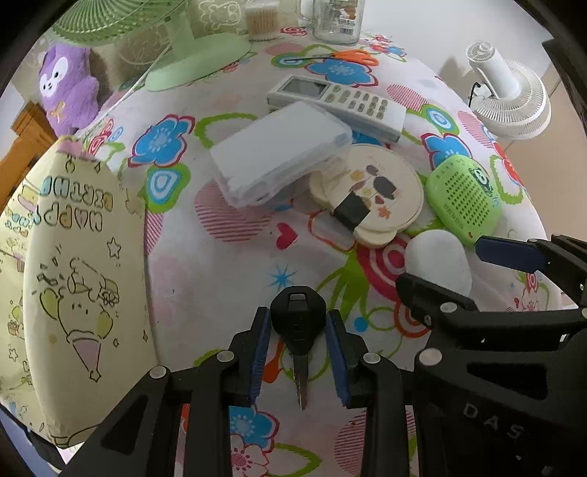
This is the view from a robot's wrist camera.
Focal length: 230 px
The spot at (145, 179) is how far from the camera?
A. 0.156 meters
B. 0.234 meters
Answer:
A. 0.156 meters
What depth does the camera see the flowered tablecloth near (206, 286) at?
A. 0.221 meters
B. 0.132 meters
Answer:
B. 0.132 meters
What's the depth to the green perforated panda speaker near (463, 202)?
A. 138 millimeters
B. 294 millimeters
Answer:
A. 138 millimeters
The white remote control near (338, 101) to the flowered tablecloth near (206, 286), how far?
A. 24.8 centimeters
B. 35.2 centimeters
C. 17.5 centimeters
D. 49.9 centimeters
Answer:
C. 17.5 centimeters
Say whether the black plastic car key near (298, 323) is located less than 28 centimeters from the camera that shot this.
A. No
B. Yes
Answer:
B. Yes
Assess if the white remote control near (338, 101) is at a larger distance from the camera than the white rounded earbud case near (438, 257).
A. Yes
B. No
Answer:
A. Yes
